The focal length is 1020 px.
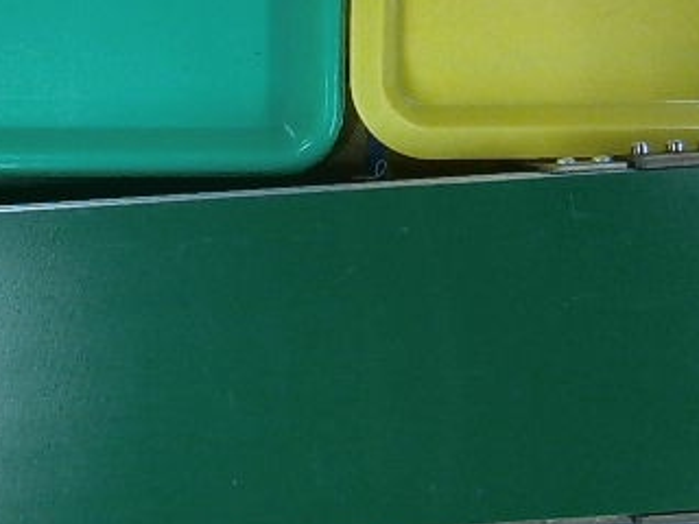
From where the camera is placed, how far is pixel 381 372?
43.2 centimetres

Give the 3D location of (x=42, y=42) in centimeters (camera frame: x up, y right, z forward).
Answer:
(10.2, -14.1, 45.7)

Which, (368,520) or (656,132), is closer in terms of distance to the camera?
(368,520)

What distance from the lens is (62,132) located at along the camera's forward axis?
46.2 cm

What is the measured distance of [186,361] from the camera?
0.422m

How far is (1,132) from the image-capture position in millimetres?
459

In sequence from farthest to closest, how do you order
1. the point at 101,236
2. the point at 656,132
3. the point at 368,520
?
the point at 656,132 → the point at 368,520 → the point at 101,236

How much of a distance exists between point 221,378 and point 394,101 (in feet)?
0.478

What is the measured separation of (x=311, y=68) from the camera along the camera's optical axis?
1.512ft

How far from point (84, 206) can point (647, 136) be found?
251 millimetres

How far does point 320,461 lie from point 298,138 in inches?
5.66

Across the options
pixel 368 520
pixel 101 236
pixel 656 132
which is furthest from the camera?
pixel 656 132

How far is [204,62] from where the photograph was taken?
1.534 ft

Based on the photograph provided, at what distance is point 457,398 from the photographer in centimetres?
43.7

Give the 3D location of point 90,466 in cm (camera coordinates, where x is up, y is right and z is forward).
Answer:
(-8.7, -11.0, 42.4)

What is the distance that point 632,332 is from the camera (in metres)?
0.441

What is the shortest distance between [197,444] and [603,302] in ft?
0.591

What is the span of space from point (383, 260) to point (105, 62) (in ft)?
0.527

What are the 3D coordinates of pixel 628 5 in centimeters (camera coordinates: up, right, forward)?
(11.9, 12.8, 48.8)

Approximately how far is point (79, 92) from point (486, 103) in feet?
0.623

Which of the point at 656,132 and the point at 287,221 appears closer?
the point at 287,221

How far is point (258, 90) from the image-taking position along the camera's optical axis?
1.551 ft
